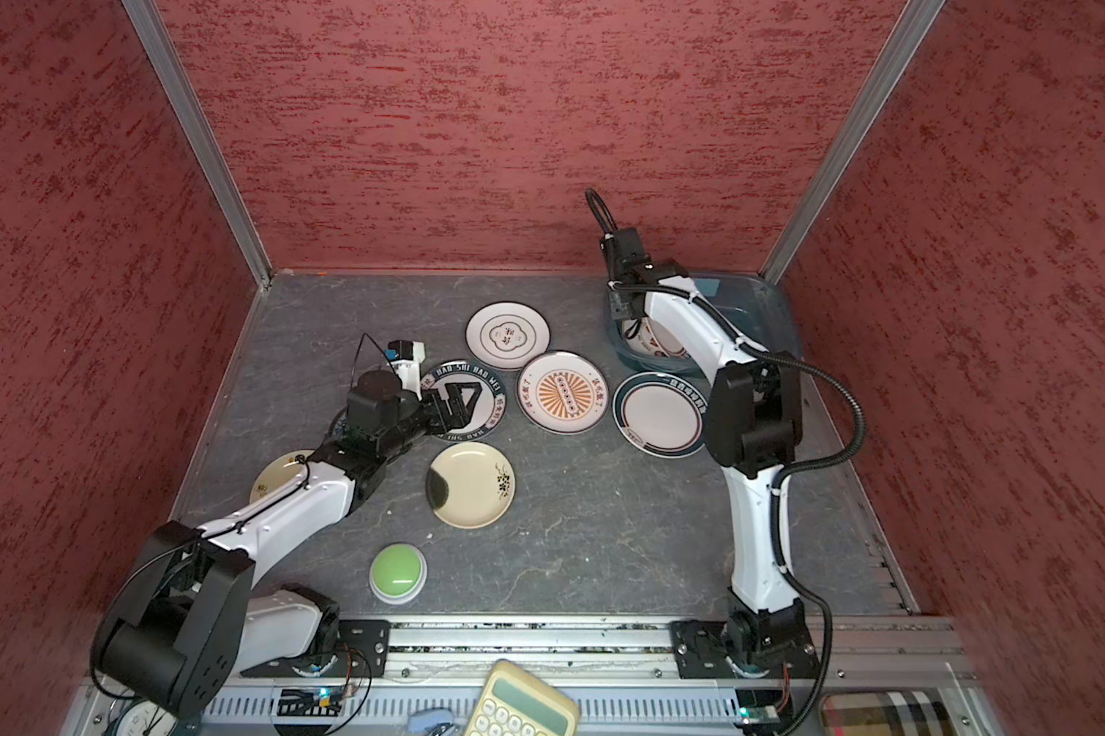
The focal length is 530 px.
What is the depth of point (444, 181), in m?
1.081
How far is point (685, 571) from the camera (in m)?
0.829
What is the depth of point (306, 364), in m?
1.081
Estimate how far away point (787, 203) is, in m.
1.144
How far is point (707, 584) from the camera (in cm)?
81.9
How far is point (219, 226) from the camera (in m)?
1.098
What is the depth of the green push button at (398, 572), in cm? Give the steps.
Opposite edges: (376, 551), (420, 594)
Real span ≈ 9.3 cm
Apparent span = √((420 − 376)² + (594 − 551)²) = 62 px
Depth = focal length × real span / apparent span = 530 × 9.3 / 62 = 79.5 cm
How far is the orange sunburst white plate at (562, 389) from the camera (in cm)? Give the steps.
Opposite edges: (517, 389), (608, 389)
Real span ≈ 17.8 cm
Apparent span = 608 − 517 = 91 px
Depth = focal length × real span / apparent span = 530 × 17.8 / 91 = 103.7 cm
